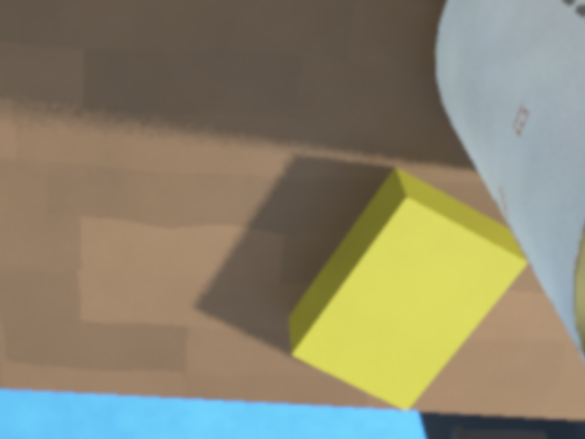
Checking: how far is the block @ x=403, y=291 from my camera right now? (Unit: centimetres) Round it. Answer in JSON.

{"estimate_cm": 24}

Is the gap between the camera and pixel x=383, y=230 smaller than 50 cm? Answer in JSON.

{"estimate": true}

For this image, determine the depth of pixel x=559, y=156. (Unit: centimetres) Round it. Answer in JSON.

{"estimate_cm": 15}

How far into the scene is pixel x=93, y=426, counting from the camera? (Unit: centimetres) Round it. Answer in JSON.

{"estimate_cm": 133}

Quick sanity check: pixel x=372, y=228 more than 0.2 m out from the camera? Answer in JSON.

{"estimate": true}

